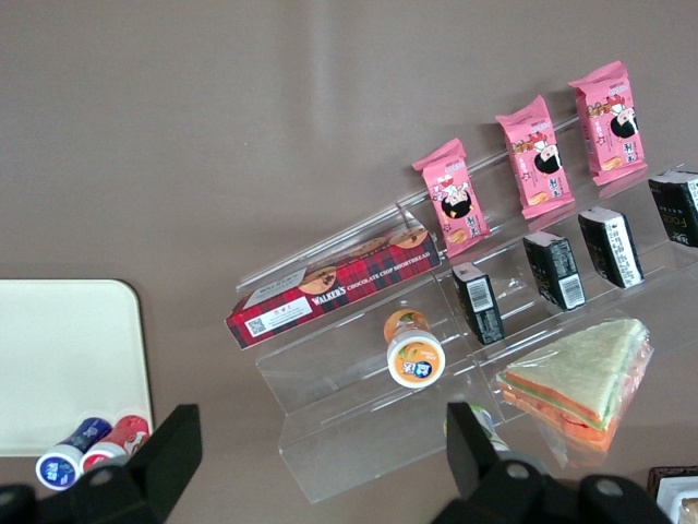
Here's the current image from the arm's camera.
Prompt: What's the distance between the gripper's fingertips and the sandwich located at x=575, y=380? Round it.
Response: 0.28 m.

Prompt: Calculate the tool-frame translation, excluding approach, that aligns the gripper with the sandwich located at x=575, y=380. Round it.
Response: Right: 0.20 m; down: 0.07 m.

